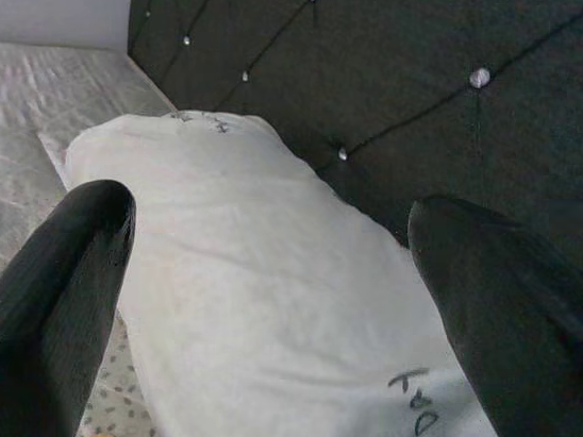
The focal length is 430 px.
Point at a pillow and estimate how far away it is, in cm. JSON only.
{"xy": [281, 317], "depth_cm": 35.5}
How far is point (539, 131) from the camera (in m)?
0.39
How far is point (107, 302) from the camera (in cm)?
8.6
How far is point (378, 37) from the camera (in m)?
0.54
